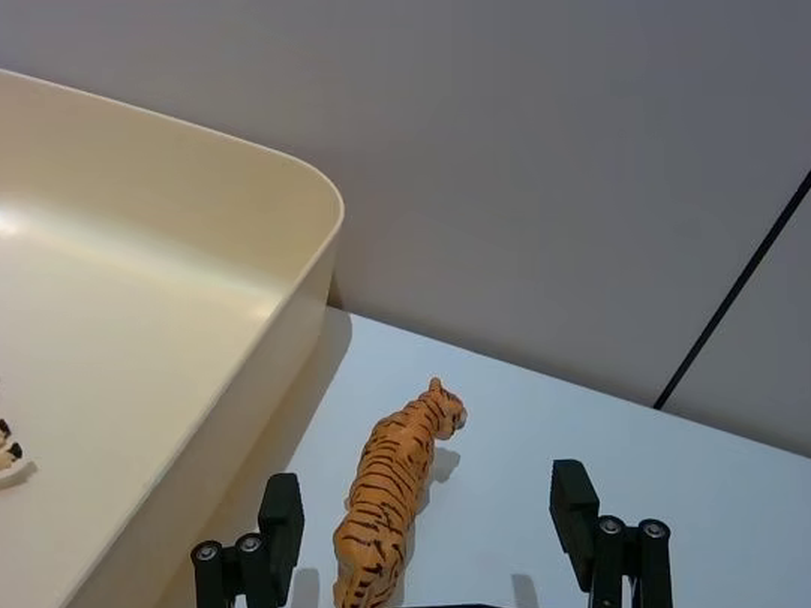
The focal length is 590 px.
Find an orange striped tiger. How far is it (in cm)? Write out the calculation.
Position in the image: (386, 502)
Endpoints: (351, 484), (421, 513)
Size in pixels = √((421 − 351)² + (513 − 484)²) = 76 px
Actual size ≈ 2.7 cm
Depth = focal length × actual size / size in pixels = 590 × 2.7 / 76 = 21.0 cm
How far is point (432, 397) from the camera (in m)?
0.225
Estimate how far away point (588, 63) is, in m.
0.216
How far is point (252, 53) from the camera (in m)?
0.250
